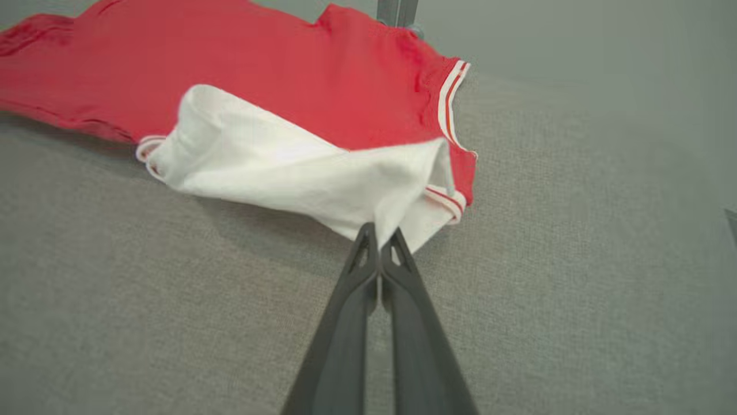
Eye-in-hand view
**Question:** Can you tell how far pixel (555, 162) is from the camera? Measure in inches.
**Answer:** 10.0

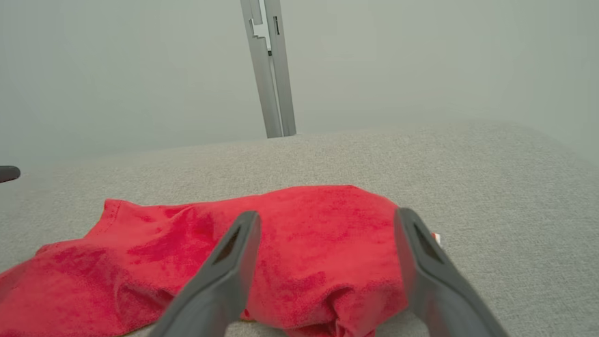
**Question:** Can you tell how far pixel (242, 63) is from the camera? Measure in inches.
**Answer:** 29.9

